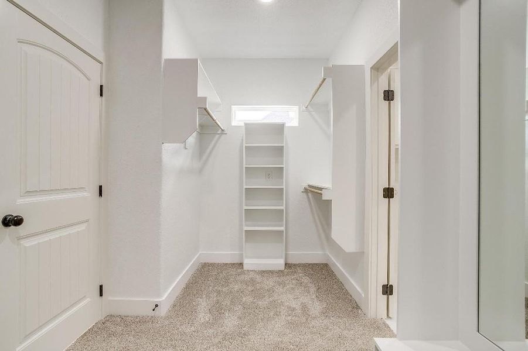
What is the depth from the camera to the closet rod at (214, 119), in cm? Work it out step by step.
Opposite edges: (204, 107), (224, 131)
Real size across the view ≈ 29.6 cm
Size in pixels = √((224 - 204)² + (131 - 107)²) = 31 px
Focal length ≈ 280 px
Distance from the camera = focal length × real size / size in pixels = 280 × 29.6 / 31 = 267.4 cm
